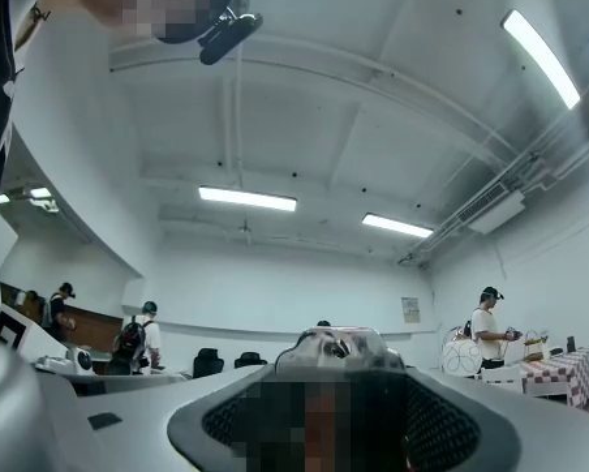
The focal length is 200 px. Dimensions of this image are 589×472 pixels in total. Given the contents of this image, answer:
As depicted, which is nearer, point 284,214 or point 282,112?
point 282,112

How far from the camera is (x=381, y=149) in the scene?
2295mm

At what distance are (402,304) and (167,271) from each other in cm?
440.3

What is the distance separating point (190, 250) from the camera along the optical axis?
341.1 cm

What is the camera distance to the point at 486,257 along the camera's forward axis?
236.1 centimetres

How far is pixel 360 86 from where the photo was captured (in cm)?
166.0

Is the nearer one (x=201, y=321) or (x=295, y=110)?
(x=295, y=110)

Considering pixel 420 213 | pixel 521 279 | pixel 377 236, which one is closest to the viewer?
pixel 521 279

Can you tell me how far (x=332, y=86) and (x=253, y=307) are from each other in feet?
10.172

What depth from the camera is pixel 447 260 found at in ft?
10.749

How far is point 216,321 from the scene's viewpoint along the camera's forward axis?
288.3 centimetres

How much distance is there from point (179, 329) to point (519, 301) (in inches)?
208.77

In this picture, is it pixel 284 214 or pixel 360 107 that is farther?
pixel 284 214

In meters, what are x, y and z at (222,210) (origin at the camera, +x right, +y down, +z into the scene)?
(-1.216, -0.437, 3.343)

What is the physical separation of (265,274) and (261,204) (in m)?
1.394

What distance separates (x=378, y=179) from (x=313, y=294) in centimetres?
214.7

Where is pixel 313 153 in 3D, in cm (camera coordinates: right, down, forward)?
(21.6, -108.0, 250.4)

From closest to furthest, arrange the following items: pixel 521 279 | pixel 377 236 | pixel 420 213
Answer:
1. pixel 521 279
2. pixel 420 213
3. pixel 377 236

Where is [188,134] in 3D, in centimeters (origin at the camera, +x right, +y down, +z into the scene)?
(-139.3, -130.6, 239.4)

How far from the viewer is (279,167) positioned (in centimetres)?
272.4

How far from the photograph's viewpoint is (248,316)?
2.985m

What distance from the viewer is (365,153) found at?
238.8 cm

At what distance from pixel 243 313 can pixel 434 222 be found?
12.481 ft
